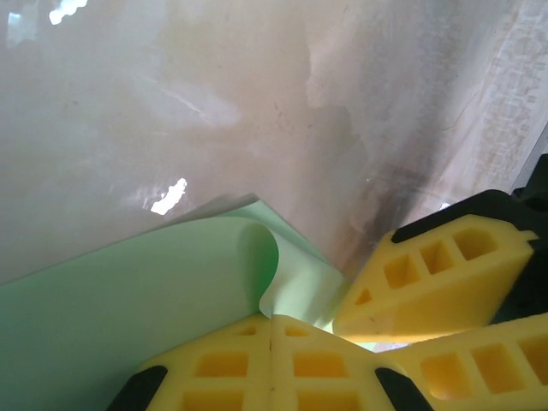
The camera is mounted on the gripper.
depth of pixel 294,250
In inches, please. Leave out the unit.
3.4

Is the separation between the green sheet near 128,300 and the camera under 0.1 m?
Yes.

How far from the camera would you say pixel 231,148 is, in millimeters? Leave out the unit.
64

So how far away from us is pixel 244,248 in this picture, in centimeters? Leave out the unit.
7.2

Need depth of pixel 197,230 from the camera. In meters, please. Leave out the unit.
0.062

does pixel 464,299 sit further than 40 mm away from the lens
Yes.

